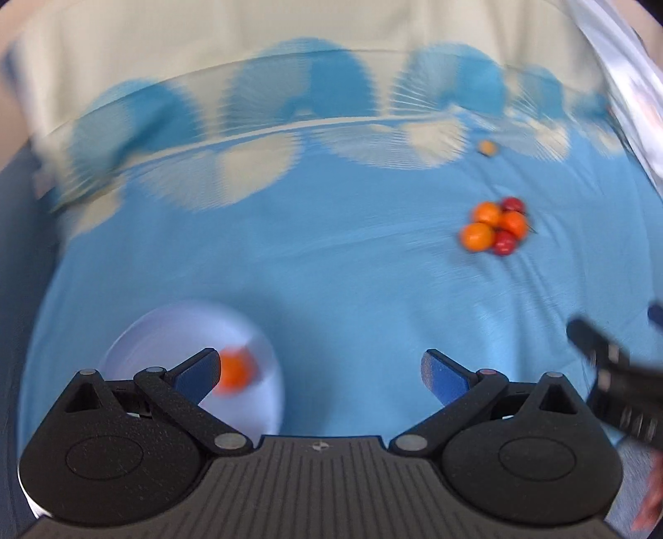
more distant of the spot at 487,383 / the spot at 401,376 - The spot at 401,376.
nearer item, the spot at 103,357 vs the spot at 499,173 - The spot at 103,357.
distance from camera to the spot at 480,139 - 45.1 cm.
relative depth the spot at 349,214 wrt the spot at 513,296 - 8.1 cm.
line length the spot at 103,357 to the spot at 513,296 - 45.8 cm.
